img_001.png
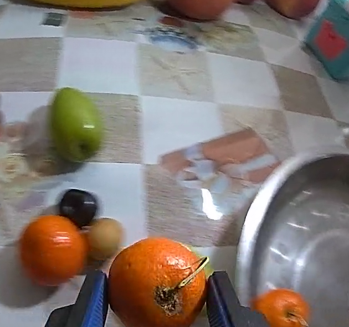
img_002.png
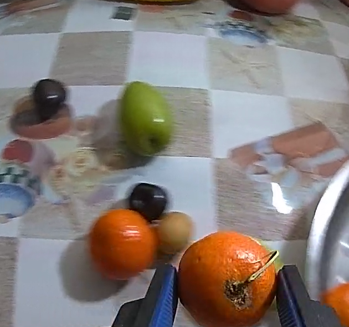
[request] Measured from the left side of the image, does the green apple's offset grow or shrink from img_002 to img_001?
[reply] shrink
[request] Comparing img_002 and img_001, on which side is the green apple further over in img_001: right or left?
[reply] left
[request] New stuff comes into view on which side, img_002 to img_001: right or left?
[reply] right
